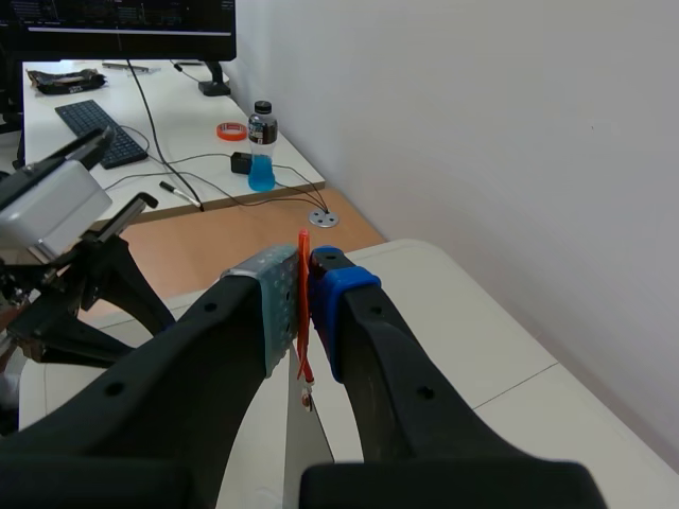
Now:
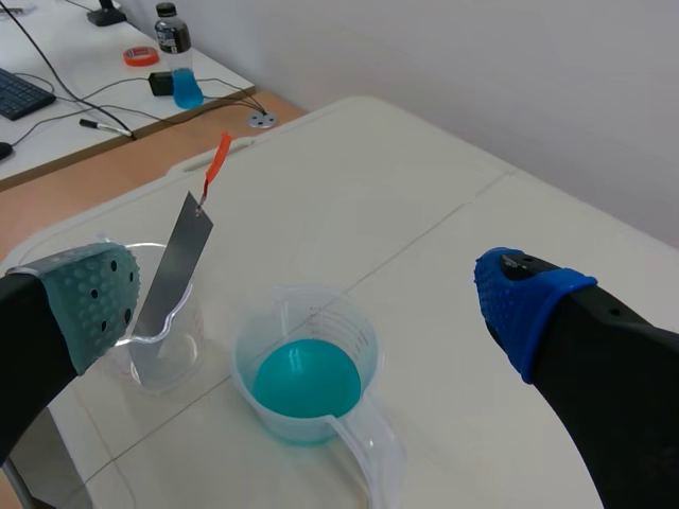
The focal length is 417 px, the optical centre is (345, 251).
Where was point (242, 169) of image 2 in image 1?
hidden
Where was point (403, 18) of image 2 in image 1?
[477, 171]
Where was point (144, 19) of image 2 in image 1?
[245, 96]
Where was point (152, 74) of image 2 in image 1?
[235, 153]
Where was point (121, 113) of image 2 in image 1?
[197, 183]
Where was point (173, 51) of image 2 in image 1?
[259, 142]
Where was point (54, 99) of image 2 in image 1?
[146, 156]
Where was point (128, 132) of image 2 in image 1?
[198, 202]
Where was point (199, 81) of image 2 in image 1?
[276, 167]
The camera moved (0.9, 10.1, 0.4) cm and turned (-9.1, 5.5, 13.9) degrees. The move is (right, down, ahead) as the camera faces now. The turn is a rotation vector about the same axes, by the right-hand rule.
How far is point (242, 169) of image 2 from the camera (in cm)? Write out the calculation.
Same point in image 1: hidden, so can't triangulate
Depth ≈ 51.4 cm
